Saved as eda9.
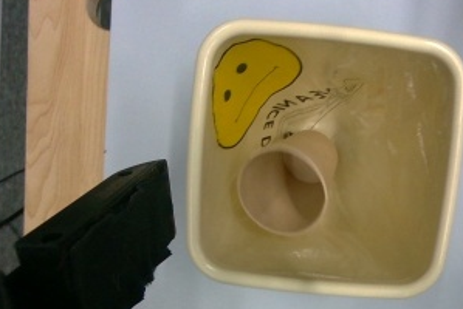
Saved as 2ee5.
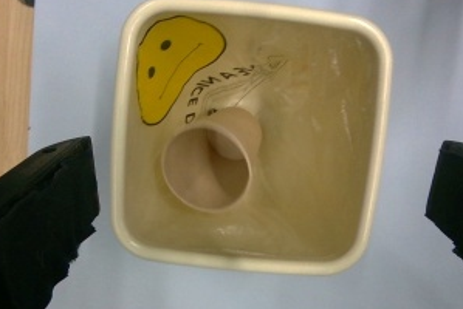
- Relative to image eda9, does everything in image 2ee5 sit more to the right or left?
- Left.
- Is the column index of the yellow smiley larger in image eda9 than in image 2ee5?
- Yes.
